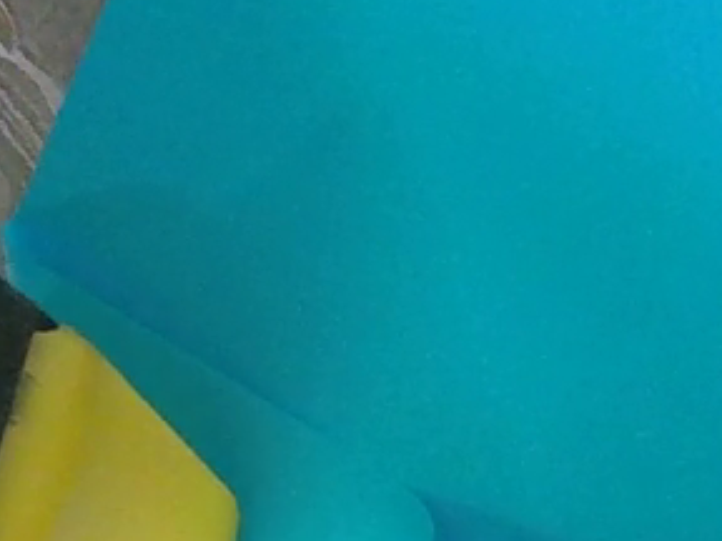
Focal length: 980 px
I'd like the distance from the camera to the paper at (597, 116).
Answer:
Roughly 95 mm.
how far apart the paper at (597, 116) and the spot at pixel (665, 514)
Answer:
Roughly 38 mm.
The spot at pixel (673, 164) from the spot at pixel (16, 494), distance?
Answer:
Roughly 63 mm.
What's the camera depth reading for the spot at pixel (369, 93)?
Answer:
Roughly 107 mm.
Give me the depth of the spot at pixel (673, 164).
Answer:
Roughly 91 mm.
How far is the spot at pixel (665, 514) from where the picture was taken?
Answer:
Roughly 86 mm.
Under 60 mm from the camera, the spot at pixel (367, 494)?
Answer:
No.
